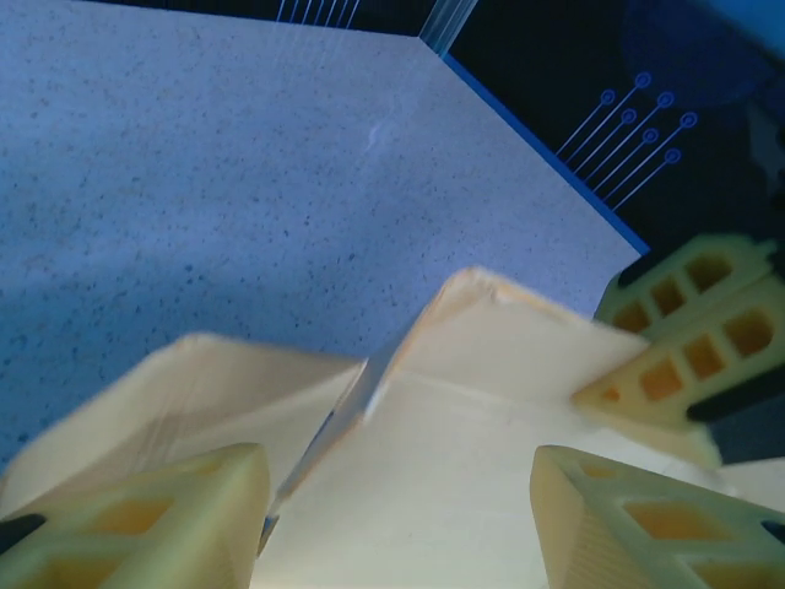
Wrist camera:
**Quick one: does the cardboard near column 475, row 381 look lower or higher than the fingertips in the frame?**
higher

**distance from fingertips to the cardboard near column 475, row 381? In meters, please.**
0.041

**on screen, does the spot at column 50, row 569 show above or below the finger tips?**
below

